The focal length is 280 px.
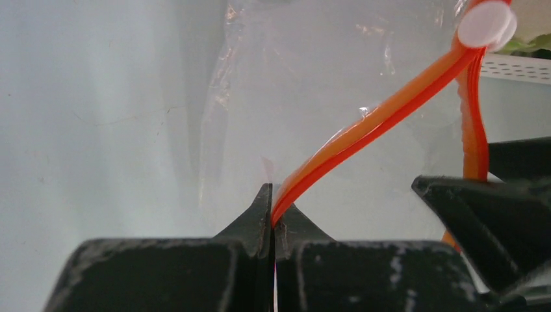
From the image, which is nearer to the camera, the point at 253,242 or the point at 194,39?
the point at 253,242

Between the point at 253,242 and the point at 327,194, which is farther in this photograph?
the point at 327,194

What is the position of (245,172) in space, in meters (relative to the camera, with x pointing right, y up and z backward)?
(-0.044, -0.022, -0.383)

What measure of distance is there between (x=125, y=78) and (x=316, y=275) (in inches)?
17.08

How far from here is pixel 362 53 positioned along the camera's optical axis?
0.377 m

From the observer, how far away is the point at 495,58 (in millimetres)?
297

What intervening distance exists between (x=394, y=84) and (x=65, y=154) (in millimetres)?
467

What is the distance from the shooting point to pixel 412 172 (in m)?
0.375

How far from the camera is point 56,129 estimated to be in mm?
391

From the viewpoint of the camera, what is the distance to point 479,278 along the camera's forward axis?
0.160 m

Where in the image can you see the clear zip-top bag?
[305, 72]

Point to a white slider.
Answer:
[486,25]

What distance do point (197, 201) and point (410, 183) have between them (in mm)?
290

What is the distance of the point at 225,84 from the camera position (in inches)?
15.09

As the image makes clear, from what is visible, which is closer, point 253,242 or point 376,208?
point 253,242

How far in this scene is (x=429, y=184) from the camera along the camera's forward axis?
0.185 metres

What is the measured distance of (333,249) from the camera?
3.4cm

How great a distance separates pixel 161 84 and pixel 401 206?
0.369 metres

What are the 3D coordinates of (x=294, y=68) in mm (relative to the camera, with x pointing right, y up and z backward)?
(23, 119, -380)
